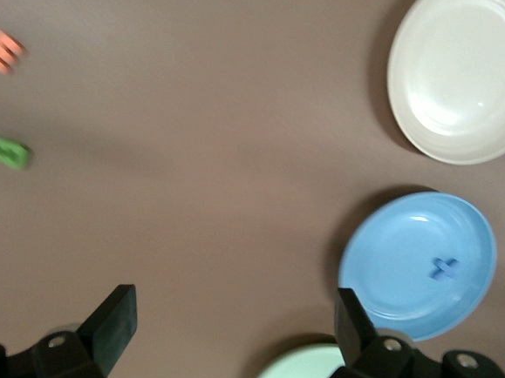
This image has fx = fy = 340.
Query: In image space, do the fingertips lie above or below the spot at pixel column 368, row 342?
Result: Above.
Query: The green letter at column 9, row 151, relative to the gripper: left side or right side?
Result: Left.
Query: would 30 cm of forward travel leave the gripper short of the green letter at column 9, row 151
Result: No.
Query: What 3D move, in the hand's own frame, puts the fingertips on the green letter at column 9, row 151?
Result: Left 23.8 cm / up 7.1 cm / forward 17.7 cm.
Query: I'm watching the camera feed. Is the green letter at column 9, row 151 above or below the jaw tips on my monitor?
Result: Above.
